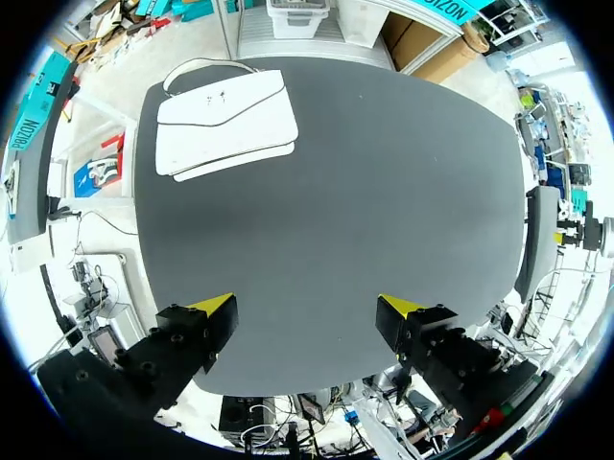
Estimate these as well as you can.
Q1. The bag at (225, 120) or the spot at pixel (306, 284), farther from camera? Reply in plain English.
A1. Measured from the camera, the farther of the bag at (225, 120) and the spot at pixel (306, 284) is the spot at pixel (306, 284).

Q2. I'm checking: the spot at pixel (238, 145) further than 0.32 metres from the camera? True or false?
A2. false

